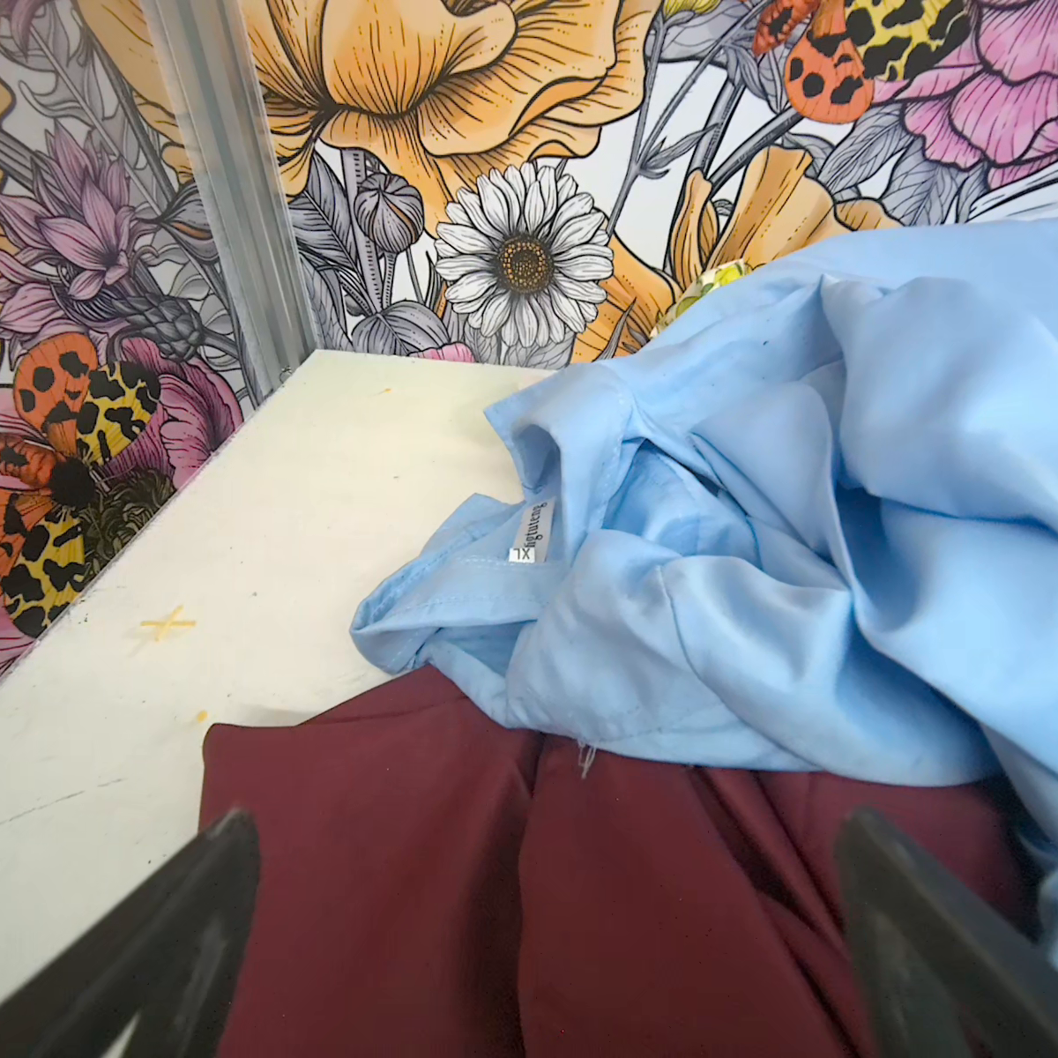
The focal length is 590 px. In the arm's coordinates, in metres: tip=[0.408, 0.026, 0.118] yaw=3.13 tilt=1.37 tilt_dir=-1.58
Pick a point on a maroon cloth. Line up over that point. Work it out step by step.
Maroon cloth: at (383, 879)
Spot straight below the gripper: (543, 1000)
Offset right in the image ≈ -0.046 m
Offset up in the image ≈ 0.030 m
Image right, in the arm's axes = (cos(yaw), sin(yaw)) = (cos(3.13), sin(3.13)) = (-1.000, 0.012)
Image up, in the arm's axes = (-sin(yaw), cos(yaw)) = (-0.012, -1.000)
Move = offset right × image right + offset up × image up = -0.046 × (-1.000, 0.012) + 0.030 × (-0.012, -1.000) = (0.046, -0.031) m
New position = tip + move = (0.408, 0.026) + (0.046, -0.031) = (0.454, -0.005) m
Distance to move = √(0.046² + (-0.031)²) = 0.055 m
Already lined up (within 0.02 m)? 0.055 ≥ 0.02, so no
